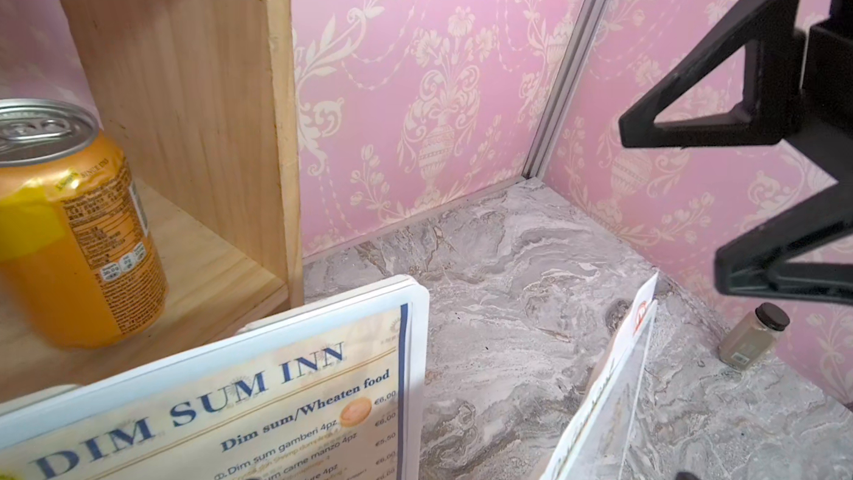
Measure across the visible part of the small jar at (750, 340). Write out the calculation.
Physical size ≈ 11.2 cm
Edge pixels: (728, 364), (780, 308)
Apparent size = sqrt((780 - 728)^2 + (364 - 308)^2) = 76 px
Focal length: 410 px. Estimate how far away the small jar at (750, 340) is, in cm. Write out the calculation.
Distance from the camera = focal length * physical size / apparent size = 410 * 11.2 / 76 = 60.4 cm
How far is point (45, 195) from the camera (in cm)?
17.3
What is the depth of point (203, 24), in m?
0.21
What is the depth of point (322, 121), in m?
0.53
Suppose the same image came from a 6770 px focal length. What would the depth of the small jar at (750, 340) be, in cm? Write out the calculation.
Distance from the camera = focal length * physical size / apparent size = 6770 * 11.2 / 76 = 997.7 cm
